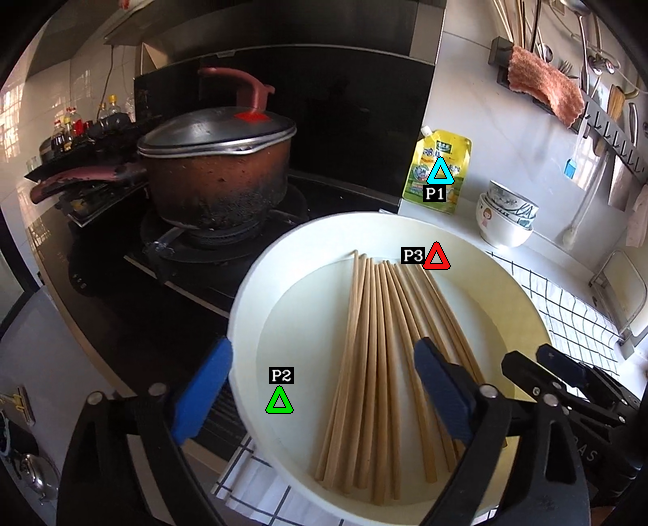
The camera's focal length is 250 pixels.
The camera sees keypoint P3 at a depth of 27.8cm.
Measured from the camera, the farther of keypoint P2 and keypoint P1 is keypoint P1.
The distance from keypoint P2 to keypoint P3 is 23.4cm.
